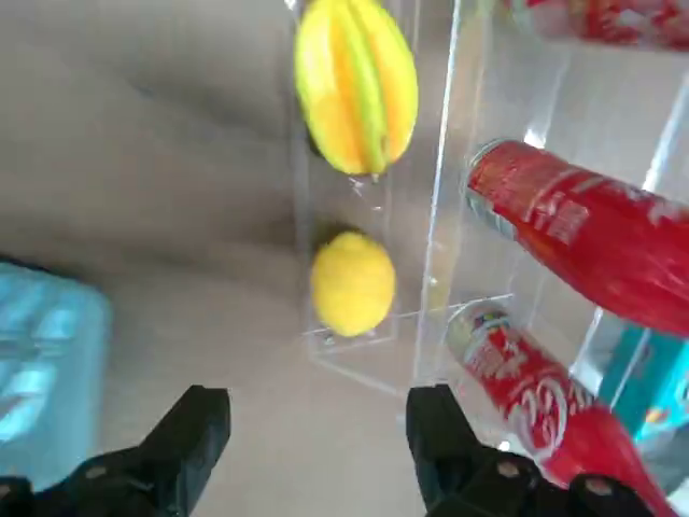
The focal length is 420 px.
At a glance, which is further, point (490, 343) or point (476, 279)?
point (476, 279)

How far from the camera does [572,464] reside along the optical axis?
0.21m

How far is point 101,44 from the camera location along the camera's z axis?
0.23 meters

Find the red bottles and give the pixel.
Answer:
(587, 232)

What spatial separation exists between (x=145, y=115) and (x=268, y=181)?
0.286 ft

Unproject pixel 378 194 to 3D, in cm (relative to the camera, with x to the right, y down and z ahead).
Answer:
(2.4, -5.4, 33.1)

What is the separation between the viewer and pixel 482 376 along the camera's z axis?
0.27 meters

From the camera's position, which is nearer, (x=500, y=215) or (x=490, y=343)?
(x=500, y=215)

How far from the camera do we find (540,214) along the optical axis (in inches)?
7.75

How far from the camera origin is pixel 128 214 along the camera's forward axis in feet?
0.93

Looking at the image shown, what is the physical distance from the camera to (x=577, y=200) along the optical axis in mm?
183

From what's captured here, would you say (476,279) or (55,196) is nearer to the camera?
(55,196)

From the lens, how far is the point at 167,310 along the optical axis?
0.33m

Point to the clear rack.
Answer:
[436, 260]

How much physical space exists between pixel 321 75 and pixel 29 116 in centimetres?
17.2

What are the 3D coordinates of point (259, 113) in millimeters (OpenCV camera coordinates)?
(-58, -99, 276)

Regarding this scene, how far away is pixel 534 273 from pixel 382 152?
0.26 metres

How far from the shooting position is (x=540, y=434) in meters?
0.23

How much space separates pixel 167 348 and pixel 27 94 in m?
0.20

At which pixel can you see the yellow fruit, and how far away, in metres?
(353, 284), 0.296 metres
